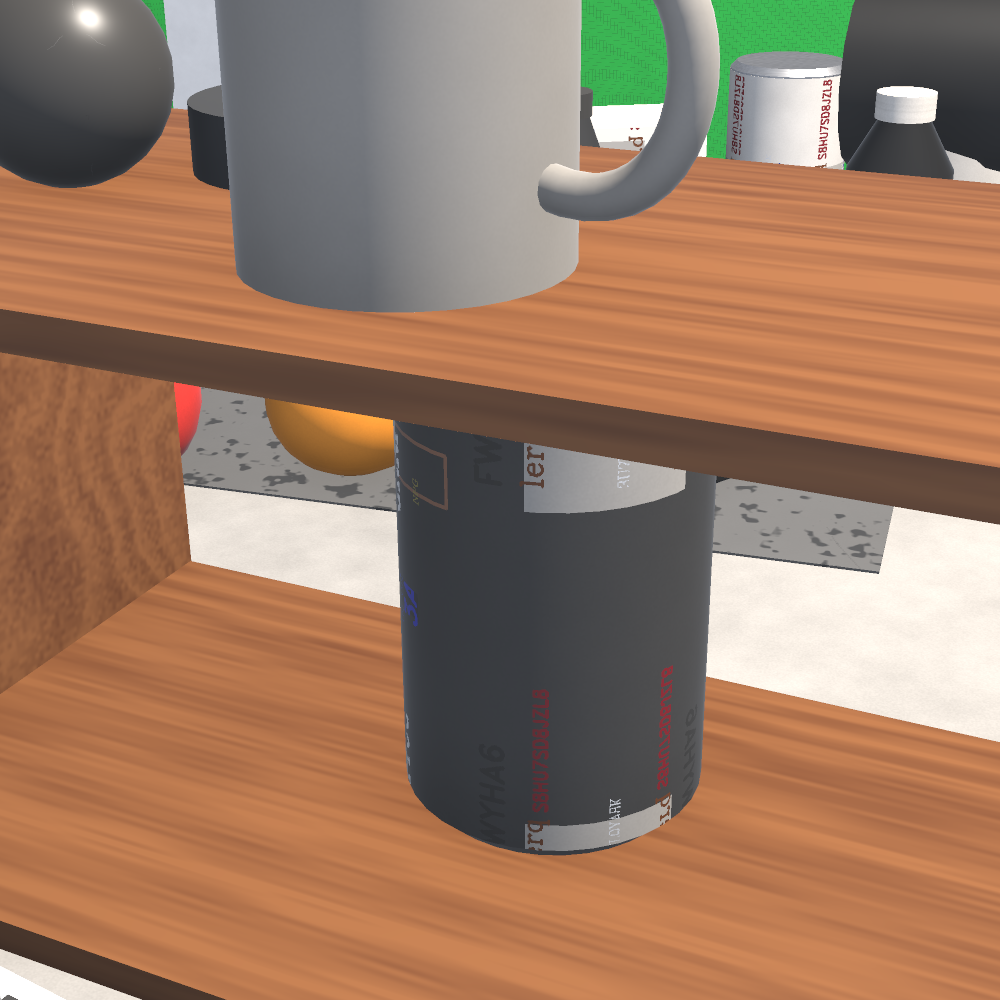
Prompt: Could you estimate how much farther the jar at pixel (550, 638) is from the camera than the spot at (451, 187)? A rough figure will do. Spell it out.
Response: Eight centimetres

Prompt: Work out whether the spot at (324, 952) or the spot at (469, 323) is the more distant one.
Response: The spot at (324, 952)

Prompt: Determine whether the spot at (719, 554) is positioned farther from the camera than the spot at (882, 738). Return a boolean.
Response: True

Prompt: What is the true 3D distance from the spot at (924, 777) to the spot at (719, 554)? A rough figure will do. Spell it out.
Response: Seventeen centimetres

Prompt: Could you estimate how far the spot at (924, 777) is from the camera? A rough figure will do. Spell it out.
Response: Forty-seven centimetres

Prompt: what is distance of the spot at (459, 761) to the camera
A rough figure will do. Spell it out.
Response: Forty-three centimetres

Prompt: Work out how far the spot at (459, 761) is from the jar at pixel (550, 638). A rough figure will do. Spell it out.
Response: Five centimetres

